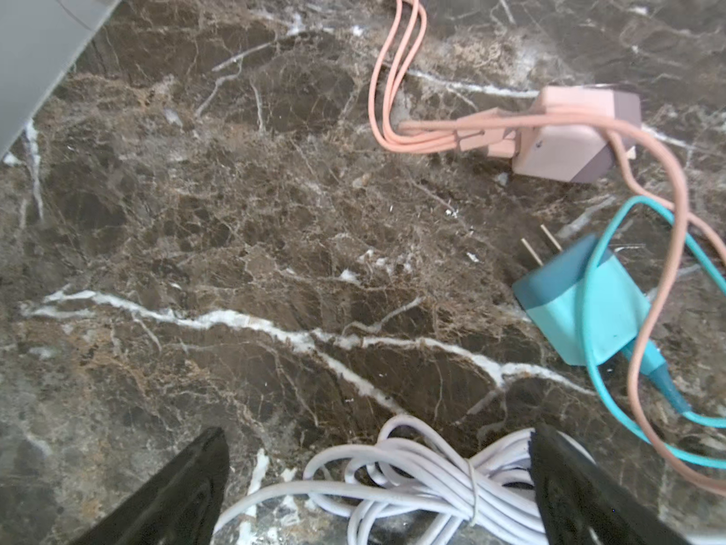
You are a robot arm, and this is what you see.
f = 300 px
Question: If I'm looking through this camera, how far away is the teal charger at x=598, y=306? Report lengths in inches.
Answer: 5.2 in.

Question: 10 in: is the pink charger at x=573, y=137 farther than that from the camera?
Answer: No.

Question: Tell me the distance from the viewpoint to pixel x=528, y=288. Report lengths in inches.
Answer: 5.7 in.

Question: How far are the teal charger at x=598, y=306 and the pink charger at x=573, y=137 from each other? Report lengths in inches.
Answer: 3.0 in.

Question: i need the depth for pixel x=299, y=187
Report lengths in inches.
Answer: 7.2 in.

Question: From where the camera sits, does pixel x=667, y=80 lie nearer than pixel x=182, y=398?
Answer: No.

